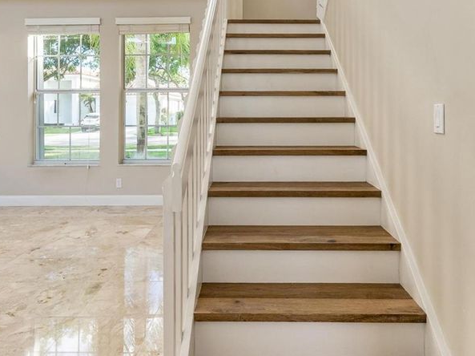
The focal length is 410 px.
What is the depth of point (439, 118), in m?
1.61
